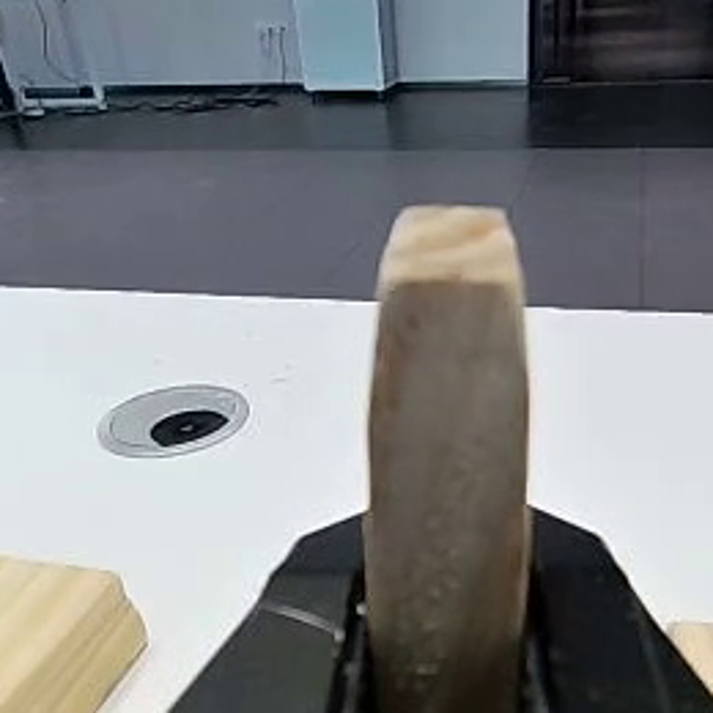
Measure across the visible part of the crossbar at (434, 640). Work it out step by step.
Actual span ≈ 1.3 cm
Opposite edges: (368, 640), (522, 640)
Apparent span = 522 − 368 = 154 px
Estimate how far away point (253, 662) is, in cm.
6.7
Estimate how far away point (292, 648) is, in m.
0.07
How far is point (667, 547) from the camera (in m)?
0.25
